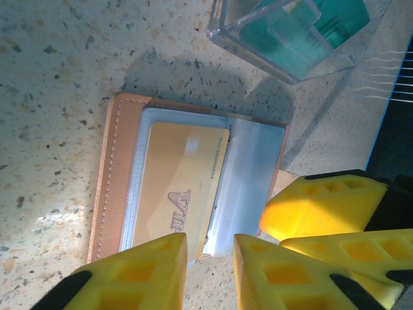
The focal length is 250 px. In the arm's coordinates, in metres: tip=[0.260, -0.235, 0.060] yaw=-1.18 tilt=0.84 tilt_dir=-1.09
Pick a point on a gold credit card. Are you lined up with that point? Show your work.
Gold credit card: pixel (177, 187)
Where the gripper would land if it went straight down: (146, 205)
Gap right in the picture ≈ 0.018 m
Gap up in the picture ≈ 0.002 m
Picture right, in the arm's axes = (cos(yaw), sin(yaw)) = (cos(-1.18), sin(-1.18)) = (0.381, -0.925)
Picture up, in the arm's axes = (-sin(yaw), cos(yaw)) = (0.925, 0.381)
Move = gap right × picture right + gap up × picture up = 0.018 × (0.381, -0.925) + 0.002 × (0.925, 0.381) = (0.009, -0.016) m
Target = tip + move = (0.260, -0.235) + (0.009, -0.016) = (0.269, -0.251) m
Distance to move = √(0.009² + (-0.016)²) = 0.018 m
Lined up (within 0.02 m)? 0.018 < 0.02, so yes
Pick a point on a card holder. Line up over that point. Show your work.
Card holder: pixel (116, 187)
Where the gripper would land if it went straight down: (146, 205)
Gap right in the picture ≈ -0.012 m
Gap up in the picture ≈ 0.013 m
Picture right, in the arm's axes = (cos(yaw), sin(yaw)) = (cos(-1.18), sin(-1.18)) = (0.381, -0.925)
Picture up, in the arm's axes = (-sin(yaw), cos(yaw)) = (0.925, 0.381)
Move = gap right × picture right + gap up × picture up = -0.012 × (0.381, -0.925) + 0.013 × (0.925, 0.381) = (0.007, 0.016) m
Target = tip + move = (0.260, -0.235) + (0.007, 0.016) = (0.267, -0.219) m
Distance to move = √(0.007² + 0.016²) = 0.017 m
Lined up before the move (within 0.02 m)? 0.017 < 0.02, so yes
